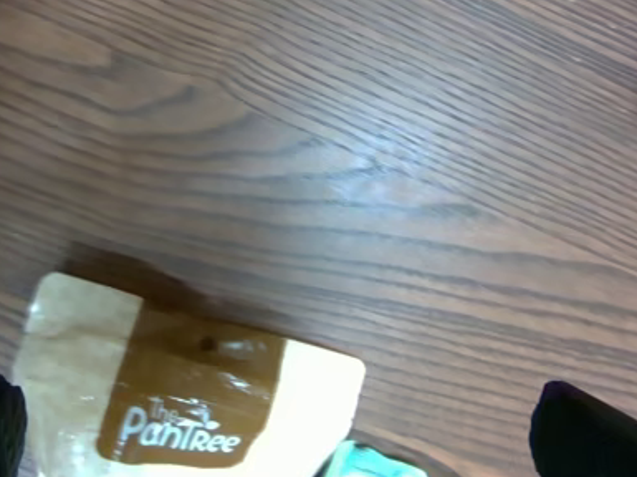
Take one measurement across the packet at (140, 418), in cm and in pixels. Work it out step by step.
Real span ≈ 13.9 cm
Endpoints: (20, 385), (318, 468)
Apparent span = √((318 − 20)² + (468 − 385)²) = 309 px
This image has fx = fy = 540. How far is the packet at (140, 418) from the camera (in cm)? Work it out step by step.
Depth = focal length × real span / apparent span = 540 × 13.9 / 309 = 24.3 cm
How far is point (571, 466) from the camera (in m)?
0.084
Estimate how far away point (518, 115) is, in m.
0.258
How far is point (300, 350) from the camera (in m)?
0.250
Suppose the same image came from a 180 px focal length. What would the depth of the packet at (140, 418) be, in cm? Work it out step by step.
Depth = focal length × real span / apparent span = 180 × 13.9 / 309 = 8.1 cm
